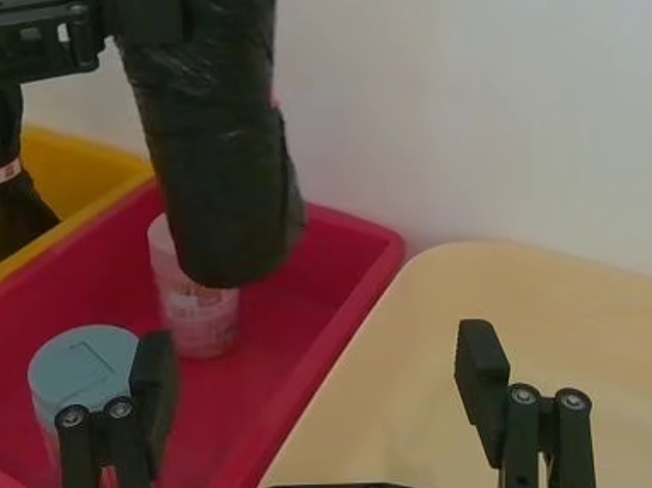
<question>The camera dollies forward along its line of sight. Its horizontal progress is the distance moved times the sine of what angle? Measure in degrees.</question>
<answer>51 degrees</answer>
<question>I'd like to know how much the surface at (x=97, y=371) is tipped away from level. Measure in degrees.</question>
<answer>3 degrees</answer>
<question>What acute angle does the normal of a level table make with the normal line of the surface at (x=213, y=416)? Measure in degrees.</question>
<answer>2 degrees</answer>
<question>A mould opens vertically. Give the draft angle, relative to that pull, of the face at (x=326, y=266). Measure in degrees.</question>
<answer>8 degrees</answer>
